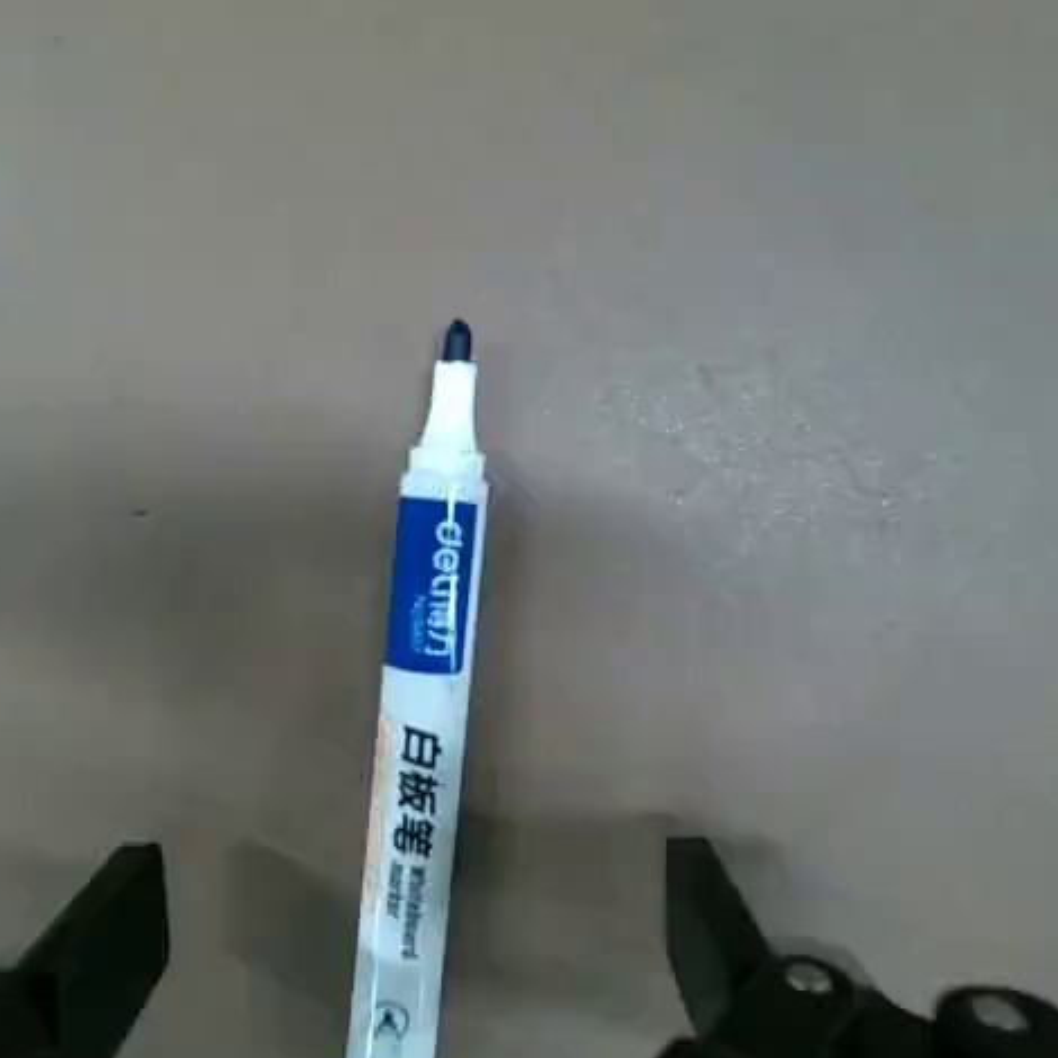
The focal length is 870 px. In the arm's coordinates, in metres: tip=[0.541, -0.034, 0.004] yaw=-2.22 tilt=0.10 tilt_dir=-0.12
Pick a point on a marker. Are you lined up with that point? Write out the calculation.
Marker: pixel (424, 701)
Going straight down, the gripper lands at: (423, 849)
Offset right in the picture ≈ 0.002 m
Offset up in the picture ≈ 0.029 m
Picture right, in the arm's axes = (cos(yaw), sin(yaw)) = (cos(-2.22), sin(-2.22)) = (-0.605, -0.797)
Picture up, in the arm's axes = (-sin(yaw), cos(yaw)) = (0.797, -0.605)
Move = offset right × picture right + offset up × picture up = 0.002 × (-0.605, -0.797) + 0.029 × (0.797, -0.605) = (0.022, -0.019) m
Target = tip + move = (0.541, -0.034) + (0.022, -0.019) = (0.563, -0.053) m
Length of the move = √(0.022² + (-0.019)²) = 0.029 m
Lined up (within 0.02 m)? 0.029 ≥ 0.02, so no
